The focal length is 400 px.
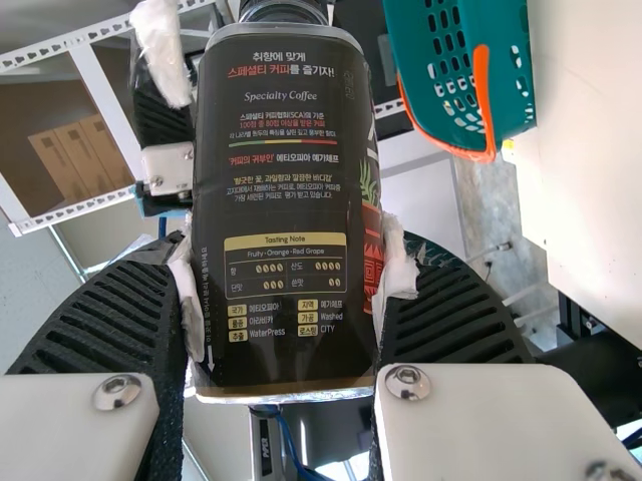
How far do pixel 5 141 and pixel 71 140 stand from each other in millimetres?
184

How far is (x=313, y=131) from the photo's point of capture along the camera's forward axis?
0.343 feet

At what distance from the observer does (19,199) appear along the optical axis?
1018 millimetres

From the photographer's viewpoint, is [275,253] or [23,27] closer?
[275,253]

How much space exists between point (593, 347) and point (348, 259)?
42.6 centimetres

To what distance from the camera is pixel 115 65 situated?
1.009 meters

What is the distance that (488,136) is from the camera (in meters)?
0.418

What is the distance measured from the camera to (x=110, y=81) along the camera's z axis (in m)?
0.950

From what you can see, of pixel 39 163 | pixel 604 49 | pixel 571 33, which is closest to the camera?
pixel 604 49

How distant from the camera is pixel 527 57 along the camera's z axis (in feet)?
1.287

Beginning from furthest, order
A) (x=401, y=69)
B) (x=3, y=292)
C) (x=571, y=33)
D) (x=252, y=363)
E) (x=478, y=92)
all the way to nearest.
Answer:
1. (x=3, y=292)
2. (x=401, y=69)
3. (x=478, y=92)
4. (x=571, y=33)
5. (x=252, y=363)

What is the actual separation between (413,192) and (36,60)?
6.849ft

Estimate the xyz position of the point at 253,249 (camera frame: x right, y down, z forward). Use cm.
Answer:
(-1.7, 0.2, 9.8)

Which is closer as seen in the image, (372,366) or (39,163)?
(372,366)

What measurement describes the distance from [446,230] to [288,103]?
2.721m

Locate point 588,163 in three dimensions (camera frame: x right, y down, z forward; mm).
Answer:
(250, -72, 366)

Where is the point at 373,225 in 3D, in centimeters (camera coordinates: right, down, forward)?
(1.4, -0.4, 10.6)

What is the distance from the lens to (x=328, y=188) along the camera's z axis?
0.102 m

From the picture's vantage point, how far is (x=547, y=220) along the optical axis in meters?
0.463

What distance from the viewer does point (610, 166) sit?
34.1cm

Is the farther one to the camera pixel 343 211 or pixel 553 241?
pixel 553 241

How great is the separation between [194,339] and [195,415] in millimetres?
3348

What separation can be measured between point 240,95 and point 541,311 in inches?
82.26
